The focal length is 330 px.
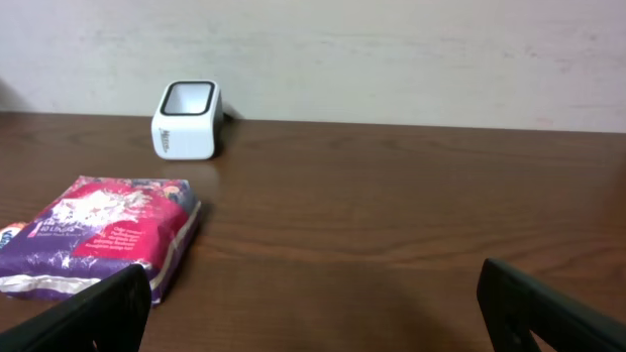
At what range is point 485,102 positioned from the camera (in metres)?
0.57

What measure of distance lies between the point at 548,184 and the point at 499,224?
0.14m

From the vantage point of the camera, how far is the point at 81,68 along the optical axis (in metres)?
0.58

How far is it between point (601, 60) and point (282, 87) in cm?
51.8

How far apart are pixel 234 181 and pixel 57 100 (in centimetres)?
45.4

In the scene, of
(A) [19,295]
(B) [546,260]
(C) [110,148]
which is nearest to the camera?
(A) [19,295]

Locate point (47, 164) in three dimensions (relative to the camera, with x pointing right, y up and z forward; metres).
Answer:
(-0.386, 0.016, 0.467)

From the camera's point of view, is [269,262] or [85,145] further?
[85,145]

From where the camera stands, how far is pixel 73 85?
23.56 inches

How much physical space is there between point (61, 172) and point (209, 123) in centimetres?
21.9

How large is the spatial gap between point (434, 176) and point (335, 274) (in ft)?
0.74

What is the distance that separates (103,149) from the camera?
50.7 cm

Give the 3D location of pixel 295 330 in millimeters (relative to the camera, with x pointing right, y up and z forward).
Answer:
(-14, -121, 256)

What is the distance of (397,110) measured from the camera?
586mm

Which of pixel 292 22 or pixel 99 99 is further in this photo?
pixel 99 99

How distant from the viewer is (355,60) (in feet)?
1.79

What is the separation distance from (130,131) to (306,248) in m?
0.42

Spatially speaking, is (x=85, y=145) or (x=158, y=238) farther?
(x=85, y=145)

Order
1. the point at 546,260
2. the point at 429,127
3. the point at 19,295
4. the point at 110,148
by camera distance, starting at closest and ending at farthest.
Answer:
the point at 19,295 → the point at 546,260 → the point at 110,148 → the point at 429,127

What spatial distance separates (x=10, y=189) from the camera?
417 millimetres

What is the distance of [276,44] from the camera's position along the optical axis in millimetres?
540

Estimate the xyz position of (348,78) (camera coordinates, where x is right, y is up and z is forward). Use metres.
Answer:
(0.061, 0.168, 0.562)

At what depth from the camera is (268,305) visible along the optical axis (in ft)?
0.90
